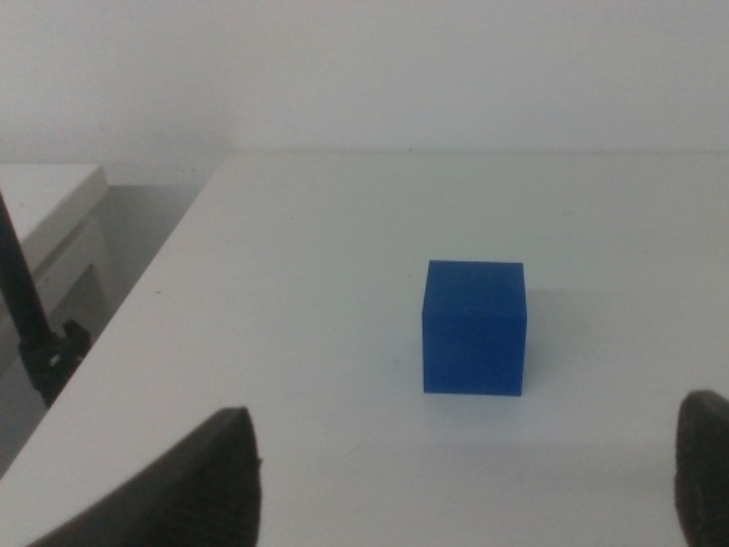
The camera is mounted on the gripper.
jaw tip to the blue cube @ 473,316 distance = 20.6 centimeters
